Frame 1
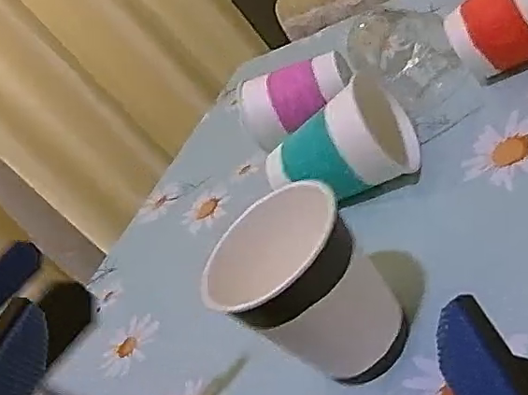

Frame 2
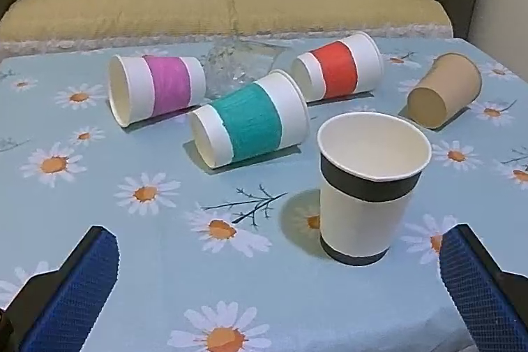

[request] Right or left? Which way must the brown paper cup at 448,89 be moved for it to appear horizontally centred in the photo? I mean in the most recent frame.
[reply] left
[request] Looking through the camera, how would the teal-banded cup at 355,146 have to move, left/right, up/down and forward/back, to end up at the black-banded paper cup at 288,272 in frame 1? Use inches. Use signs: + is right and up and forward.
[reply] -2.0, -2.3, -3.9
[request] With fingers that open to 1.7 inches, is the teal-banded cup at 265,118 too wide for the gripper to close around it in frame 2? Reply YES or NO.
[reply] YES
